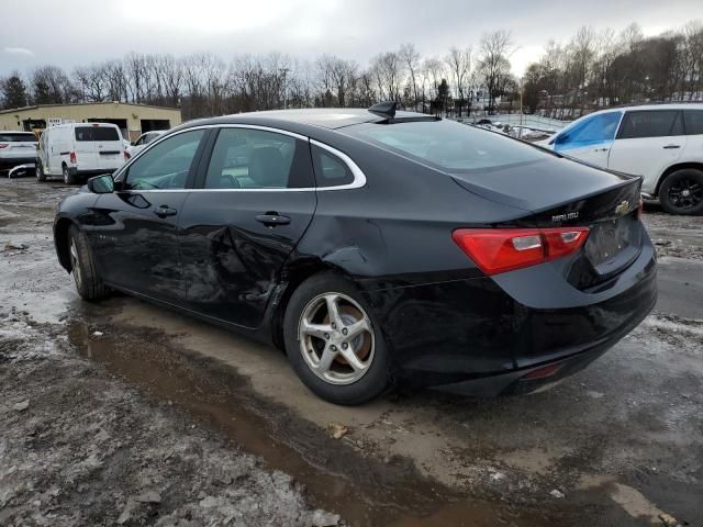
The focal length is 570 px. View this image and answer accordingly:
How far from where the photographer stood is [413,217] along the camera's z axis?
2574mm

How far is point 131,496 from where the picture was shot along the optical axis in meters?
2.37

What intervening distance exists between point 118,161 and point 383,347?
17.6m

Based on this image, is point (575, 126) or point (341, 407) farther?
point (575, 126)

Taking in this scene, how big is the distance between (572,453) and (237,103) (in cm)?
8180

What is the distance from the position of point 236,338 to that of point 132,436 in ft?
4.43

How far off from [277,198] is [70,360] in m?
1.89

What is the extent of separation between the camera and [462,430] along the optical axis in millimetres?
2854

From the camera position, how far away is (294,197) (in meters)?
3.09

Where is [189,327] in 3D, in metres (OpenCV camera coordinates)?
(-1.25, 0.49, 4.38)

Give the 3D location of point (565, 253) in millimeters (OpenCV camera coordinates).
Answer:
(911, -45, 2424)

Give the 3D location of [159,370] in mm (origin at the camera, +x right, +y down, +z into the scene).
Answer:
(-1222, 683, 3623)

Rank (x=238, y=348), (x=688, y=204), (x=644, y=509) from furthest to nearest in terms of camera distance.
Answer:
(x=688, y=204)
(x=238, y=348)
(x=644, y=509)

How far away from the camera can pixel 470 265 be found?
7.86 ft

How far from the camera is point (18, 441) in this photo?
9.22 feet

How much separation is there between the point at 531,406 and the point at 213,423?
1688 mm

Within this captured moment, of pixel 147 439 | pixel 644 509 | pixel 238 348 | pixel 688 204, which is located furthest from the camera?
pixel 688 204

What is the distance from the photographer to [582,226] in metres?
2.51

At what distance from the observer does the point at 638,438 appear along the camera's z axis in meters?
2.74

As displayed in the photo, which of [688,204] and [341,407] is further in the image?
[688,204]

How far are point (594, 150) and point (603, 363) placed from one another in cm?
692

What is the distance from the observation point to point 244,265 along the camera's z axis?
3314mm

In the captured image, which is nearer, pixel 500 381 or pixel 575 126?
pixel 500 381
